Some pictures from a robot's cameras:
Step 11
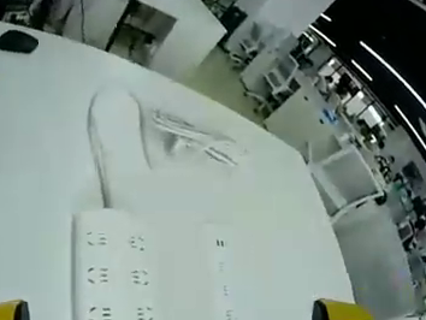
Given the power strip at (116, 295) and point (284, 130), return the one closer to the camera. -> power strip at (116, 295)
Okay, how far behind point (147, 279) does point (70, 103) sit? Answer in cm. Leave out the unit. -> 12.7
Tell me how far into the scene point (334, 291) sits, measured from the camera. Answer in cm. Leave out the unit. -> 59.6
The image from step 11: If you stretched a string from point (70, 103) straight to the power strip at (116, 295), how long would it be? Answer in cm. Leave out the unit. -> 33.4
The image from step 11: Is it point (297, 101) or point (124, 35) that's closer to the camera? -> point (124, 35)
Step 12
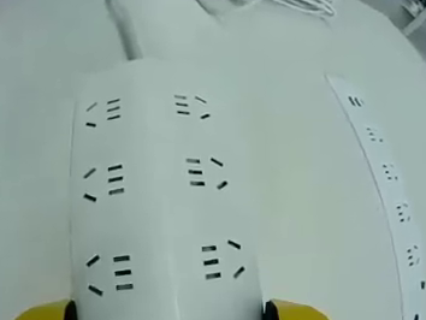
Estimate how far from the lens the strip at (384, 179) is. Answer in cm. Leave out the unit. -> 20.4
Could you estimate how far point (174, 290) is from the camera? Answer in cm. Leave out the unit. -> 8.9
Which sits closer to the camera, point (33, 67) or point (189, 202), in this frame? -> point (189, 202)
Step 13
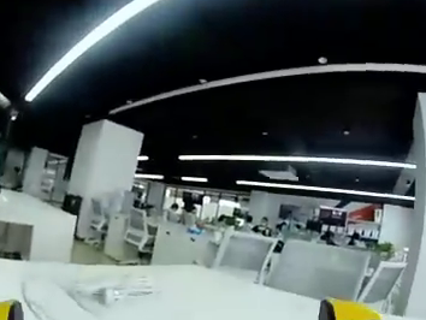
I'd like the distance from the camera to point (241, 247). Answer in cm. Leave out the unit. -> 177.2
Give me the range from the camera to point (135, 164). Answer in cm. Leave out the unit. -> 496.3
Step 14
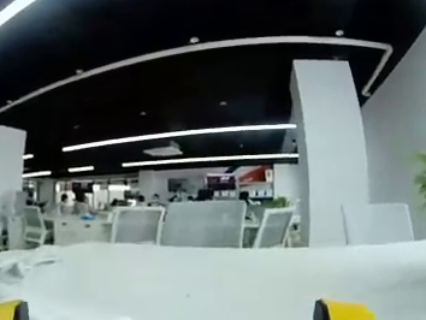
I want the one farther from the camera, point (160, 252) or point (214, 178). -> point (214, 178)
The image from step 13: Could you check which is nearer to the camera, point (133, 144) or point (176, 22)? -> point (176, 22)
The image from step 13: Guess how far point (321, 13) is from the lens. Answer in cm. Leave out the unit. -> 186.0
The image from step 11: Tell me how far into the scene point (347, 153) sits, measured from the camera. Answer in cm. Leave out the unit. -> 149.1
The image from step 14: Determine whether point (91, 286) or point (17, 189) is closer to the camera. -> point (91, 286)
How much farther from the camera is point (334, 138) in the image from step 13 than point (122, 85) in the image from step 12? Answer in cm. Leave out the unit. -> 372.9
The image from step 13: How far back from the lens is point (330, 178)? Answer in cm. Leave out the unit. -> 446.9
